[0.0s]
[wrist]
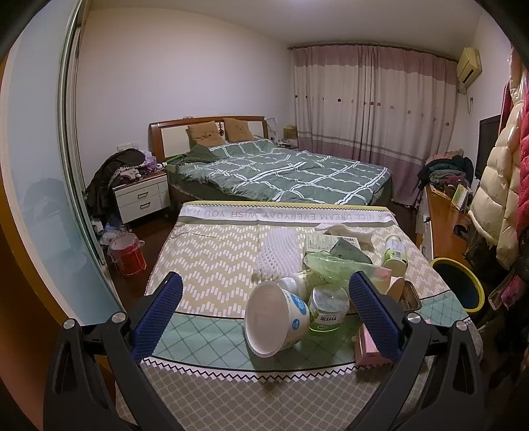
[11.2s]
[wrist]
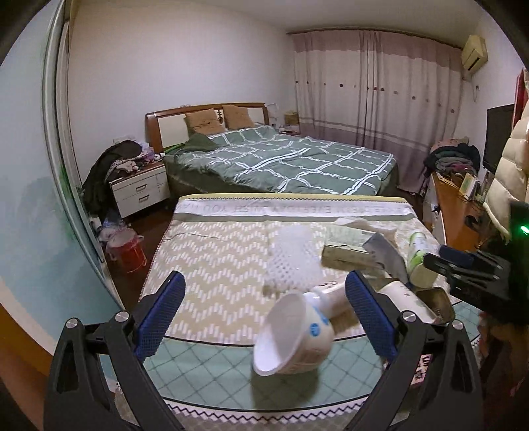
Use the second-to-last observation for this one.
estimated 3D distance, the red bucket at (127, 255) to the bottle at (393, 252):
151 cm.
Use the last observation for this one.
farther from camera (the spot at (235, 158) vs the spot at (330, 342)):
The spot at (235, 158).
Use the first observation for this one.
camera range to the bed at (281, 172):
162 cm.
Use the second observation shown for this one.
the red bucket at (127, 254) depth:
116 cm.
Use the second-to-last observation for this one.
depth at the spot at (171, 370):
19 cm.
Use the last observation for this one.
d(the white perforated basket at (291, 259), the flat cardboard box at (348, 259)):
10 cm.
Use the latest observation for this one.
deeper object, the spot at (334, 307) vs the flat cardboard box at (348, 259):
The flat cardboard box at (348, 259).
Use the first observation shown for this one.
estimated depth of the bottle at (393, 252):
33 cm.
